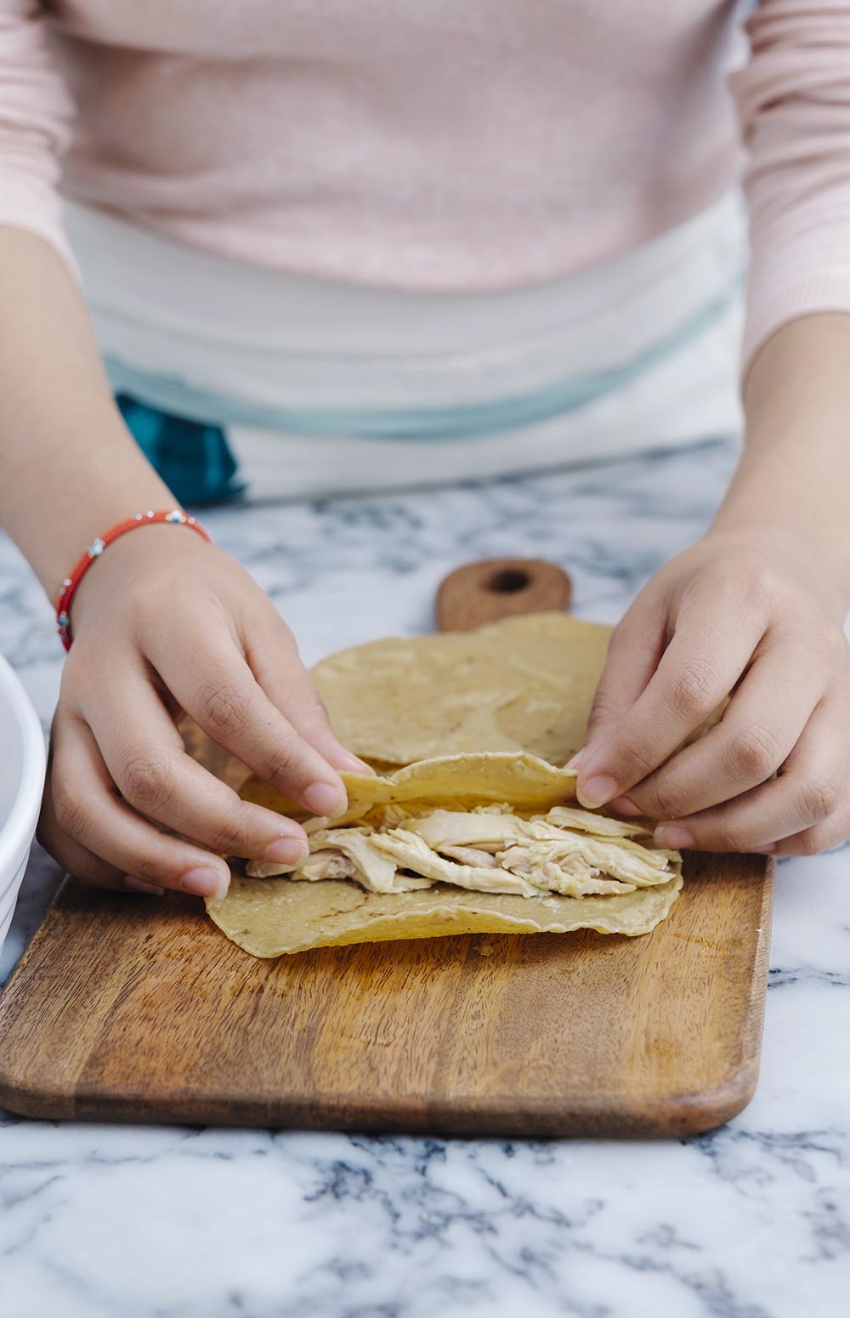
Judging from the image, the corn tortilla at (433, 906) is about 146 millimeters long.
The camera is separated from the corn tortilla at (433, 906) by 620 millimeters.
The longest side of the shredded chicken at (481, 850) is approximately 133 millimeters.
Of the red beaded bracelet at (99, 550) and the teal blue object at (184, 453), the one in front from the camera's view is the red beaded bracelet.
